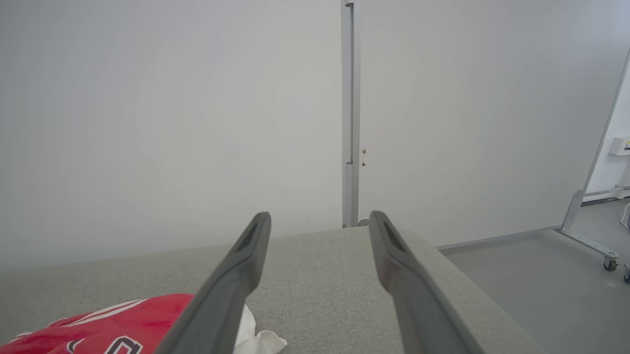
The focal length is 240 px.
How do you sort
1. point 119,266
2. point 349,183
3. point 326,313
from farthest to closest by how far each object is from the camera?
point 349,183
point 119,266
point 326,313

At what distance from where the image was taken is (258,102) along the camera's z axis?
56.1 cm

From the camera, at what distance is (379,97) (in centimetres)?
65.9

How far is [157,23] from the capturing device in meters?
0.469

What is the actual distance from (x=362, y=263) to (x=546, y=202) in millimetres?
991

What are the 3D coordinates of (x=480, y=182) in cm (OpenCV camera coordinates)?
(57.3, 2.0, 83.2)

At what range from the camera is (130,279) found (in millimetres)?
387

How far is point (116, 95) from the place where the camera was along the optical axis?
48.7cm

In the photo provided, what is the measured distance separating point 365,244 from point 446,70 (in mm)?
549

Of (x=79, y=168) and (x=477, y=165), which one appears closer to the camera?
(x=79, y=168)

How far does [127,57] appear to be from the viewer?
0.473m

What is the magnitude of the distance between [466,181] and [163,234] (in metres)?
0.925

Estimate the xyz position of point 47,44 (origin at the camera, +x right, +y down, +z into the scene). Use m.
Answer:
(-0.510, -0.254, 0.433)

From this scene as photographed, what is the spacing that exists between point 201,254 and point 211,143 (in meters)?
0.249

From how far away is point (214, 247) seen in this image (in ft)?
1.567

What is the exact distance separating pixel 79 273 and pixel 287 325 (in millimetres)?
394

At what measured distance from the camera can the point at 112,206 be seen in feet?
1.802

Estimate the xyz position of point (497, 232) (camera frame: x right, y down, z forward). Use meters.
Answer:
(0.711, 0.220, 0.932)

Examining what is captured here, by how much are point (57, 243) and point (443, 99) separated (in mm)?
1060

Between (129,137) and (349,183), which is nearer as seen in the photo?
(129,137)

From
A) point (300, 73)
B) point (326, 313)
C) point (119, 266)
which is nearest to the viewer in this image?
point (326, 313)

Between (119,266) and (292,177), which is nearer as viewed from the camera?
(119,266)

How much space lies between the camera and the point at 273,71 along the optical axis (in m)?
0.549
